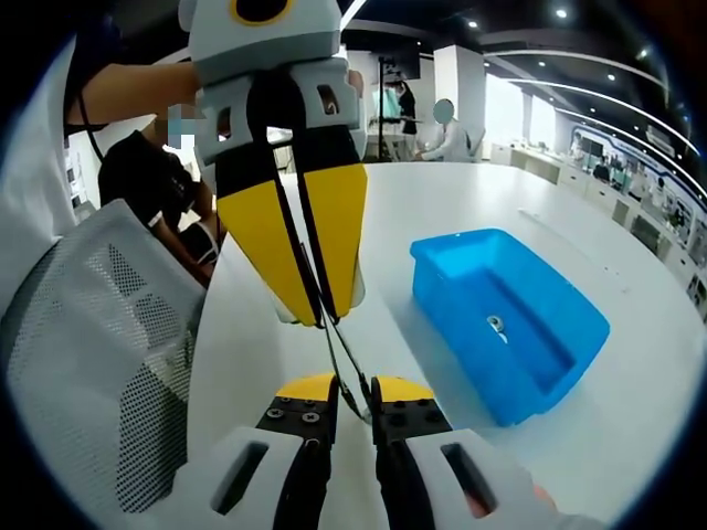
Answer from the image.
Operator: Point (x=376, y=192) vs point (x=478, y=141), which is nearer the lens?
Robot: Point (x=376, y=192).
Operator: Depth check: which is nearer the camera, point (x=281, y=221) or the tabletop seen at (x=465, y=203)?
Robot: Point (x=281, y=221).
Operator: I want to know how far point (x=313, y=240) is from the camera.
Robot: 6.9 centimetres.
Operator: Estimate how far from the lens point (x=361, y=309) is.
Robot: 20.9 centimetres.
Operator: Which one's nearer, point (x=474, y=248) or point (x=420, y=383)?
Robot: Point (x=420, y=383).
